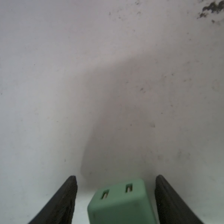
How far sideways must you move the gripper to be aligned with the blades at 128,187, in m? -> right: 0.010 m
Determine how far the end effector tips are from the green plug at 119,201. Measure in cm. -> around 2.0 cm
